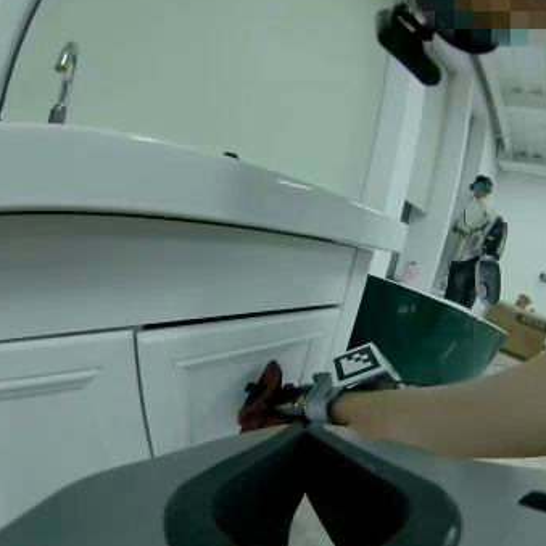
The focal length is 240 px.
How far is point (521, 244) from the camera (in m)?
2.807
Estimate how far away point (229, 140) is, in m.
0.716
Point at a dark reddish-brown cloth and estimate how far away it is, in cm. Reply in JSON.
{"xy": [269, 390], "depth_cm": 30.9}
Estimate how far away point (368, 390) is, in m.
0.257
